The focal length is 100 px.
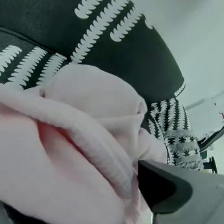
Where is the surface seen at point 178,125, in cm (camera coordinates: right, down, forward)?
(39.4, 7.9, 53.4)

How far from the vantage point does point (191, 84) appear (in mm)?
645

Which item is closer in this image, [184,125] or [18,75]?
[18,75]

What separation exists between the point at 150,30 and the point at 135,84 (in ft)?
0.79

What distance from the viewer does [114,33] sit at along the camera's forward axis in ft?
0.95

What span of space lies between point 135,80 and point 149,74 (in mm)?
74

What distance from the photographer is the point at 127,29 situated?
288 mm

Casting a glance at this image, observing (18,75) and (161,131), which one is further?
(161,131)

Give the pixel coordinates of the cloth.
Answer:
(57, 144)

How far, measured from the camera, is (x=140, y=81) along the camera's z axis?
1.538 ft

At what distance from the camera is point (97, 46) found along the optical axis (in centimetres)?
31.0

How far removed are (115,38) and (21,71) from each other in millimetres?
310

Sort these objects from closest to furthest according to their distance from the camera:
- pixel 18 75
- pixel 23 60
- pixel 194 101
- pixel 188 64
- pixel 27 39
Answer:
pixel 18 75 < pixel 23 60 < pixel 27 39 < pixel 188 64 < pixel 194 101

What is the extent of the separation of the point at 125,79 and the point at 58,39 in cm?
31.4

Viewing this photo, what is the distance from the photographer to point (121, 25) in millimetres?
273

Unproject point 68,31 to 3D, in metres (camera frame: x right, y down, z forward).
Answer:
(-0.132, -0.257, 0.249)

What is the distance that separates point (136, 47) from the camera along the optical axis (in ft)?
1.13

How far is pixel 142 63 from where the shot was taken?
40.0 cm
